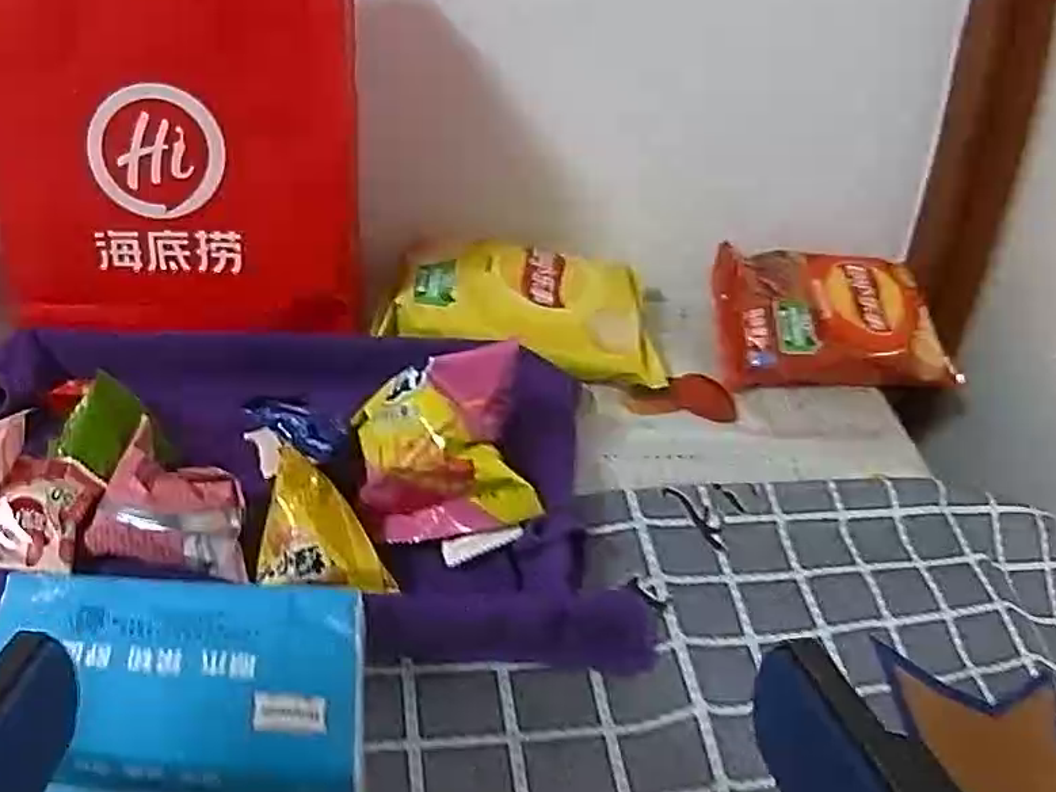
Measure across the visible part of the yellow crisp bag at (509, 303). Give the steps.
Actual size ≈ 16.1 cm
Endpoints: (401, 283), (644, 328)
Size in the image = √((644 - 401)² + (328 - 283)²) = 247 px
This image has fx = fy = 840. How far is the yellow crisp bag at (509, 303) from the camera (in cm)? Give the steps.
Distance from the camera = focal length × actual size / size in the image = 840 × 16.1 / 247 = 54.8 cm
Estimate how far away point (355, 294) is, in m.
0.504
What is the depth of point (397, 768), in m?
0.320
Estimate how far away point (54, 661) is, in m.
0.100
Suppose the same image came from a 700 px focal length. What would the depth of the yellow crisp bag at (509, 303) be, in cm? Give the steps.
Distance from the camera = focal length × actual size / size in the image = 700 × 16.1 / 247 = 45.6 cm
